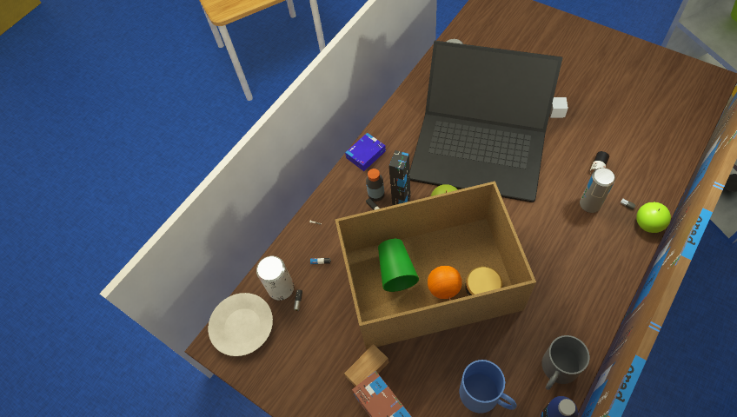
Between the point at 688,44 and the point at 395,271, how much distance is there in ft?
4.679

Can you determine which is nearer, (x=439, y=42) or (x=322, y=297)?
(x=322, y=297)

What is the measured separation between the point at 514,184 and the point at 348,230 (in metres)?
0.465

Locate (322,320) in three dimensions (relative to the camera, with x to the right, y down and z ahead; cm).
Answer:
(-10.9, 26.7, 138.6)

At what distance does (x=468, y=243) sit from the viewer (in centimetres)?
145.2

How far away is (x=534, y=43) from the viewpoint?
177.2 centimetres

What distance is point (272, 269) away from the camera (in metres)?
1.328

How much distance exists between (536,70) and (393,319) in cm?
77.6

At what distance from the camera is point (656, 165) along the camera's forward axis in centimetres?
152.4

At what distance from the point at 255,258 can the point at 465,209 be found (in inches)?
29.91

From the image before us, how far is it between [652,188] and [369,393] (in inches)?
35.15

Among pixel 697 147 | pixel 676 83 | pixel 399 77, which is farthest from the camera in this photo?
pixel 399 77

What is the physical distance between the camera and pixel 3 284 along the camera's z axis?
2225 mm

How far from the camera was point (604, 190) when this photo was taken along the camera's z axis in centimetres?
137.3

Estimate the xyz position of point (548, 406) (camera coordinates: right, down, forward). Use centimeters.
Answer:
(36.2, 39.7, 116.4)

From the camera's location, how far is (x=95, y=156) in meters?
2.500

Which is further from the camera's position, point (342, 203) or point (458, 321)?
point (342, 203)

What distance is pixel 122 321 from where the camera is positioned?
210.9cm

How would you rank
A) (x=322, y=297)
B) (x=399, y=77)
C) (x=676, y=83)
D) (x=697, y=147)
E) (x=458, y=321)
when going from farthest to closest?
1. (x=399, y=77)
2. (x=676, y=83)
3. (x=697, y=147)
4. (x=322, y=297)
5. (x=458, y=321)

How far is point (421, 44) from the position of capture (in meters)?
2.199

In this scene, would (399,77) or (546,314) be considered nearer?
(546,314)

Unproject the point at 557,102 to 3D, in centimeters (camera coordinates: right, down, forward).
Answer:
(52.2, -29.2, 160.3)

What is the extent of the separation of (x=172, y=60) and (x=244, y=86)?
19.55 inches
